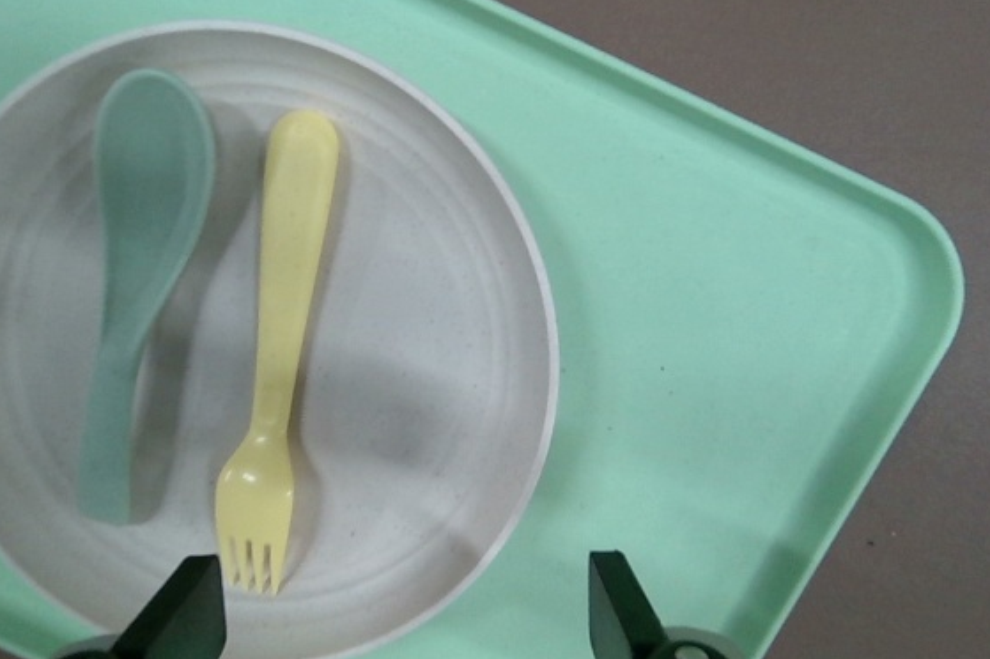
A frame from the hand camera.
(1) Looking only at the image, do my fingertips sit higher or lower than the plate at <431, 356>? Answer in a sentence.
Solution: The fingertips are lower in the image.
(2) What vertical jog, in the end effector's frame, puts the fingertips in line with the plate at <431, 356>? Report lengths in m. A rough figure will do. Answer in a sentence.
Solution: The TCP, moving up or down in gripper coordinates to center on the plate at <431, 356>, needs to go 0.04 m up.
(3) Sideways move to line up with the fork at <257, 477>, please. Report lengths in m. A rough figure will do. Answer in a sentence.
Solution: To be in line with the fork at <257, 477>, the fingertips should slide 0.05 m to the left.
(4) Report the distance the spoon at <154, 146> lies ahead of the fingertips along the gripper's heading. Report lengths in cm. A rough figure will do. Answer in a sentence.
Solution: The gripper's remaining advance to be level with the spoon at <154, 146> is 5 cm.
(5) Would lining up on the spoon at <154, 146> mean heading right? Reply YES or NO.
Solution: NO.
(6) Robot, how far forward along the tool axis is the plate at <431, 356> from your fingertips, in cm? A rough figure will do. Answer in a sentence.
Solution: Along where the gripper points, the separation between its tips and the plate at <431, 356> is 7 cm.
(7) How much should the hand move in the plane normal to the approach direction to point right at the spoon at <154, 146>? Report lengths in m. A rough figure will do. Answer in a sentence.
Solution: The alignment correction needed for the spoon at <154, 146> in the gripper frame is 0.08 m to the left and 0.11 m up.
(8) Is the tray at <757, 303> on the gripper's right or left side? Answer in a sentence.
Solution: To bring the tool in line with the tray at <757, 303>, nudge it right.
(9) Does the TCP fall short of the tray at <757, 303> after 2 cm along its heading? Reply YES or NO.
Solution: YES.
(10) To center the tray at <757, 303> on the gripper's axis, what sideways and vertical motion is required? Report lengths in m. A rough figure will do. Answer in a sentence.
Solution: The in-plane displacement from the gripper axis to the tray at <757, 303> amounts to 0.11 m to the right and 0.06 m up.
